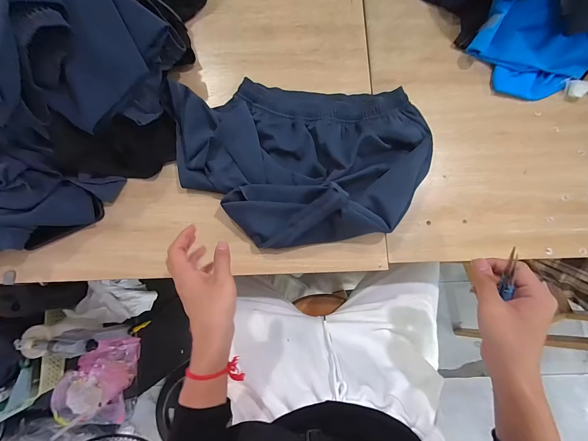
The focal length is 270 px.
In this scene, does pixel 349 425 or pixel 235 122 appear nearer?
pixel 349 425

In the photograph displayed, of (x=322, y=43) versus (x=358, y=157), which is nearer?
(x=358, y=157)

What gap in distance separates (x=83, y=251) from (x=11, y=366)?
0.467 m

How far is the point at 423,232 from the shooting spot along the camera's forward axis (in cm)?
51.0

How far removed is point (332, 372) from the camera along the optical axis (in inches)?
16.19

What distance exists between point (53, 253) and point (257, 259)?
1.254 feet

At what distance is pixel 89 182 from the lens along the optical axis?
498 mm

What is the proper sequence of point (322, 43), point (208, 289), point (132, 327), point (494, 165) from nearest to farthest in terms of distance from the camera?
point (208, 289) < point (494, 165) < point (322, 43) < point (132, 327)

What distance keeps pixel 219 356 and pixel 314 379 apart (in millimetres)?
160

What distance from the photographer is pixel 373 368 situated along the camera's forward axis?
0.442m

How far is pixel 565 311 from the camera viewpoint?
1.026 metres

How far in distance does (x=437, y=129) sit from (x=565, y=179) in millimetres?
257

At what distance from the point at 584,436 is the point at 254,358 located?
5.622 feet

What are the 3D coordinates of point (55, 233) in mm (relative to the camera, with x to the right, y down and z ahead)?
(-445, 25, 507)

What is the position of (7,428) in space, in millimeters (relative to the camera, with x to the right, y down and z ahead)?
(-952, 692, 904)

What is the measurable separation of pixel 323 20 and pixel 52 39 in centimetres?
49.1

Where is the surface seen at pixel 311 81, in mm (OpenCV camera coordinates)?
(36, -291, 571)

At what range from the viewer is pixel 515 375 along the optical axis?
1.028 ft

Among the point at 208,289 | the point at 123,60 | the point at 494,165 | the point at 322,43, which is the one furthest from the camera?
the point at 322,43

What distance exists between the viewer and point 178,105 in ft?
1.697

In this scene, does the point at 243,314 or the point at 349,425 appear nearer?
the point at 349,425

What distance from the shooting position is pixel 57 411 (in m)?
0.672

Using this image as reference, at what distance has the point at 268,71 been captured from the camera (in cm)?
57.9
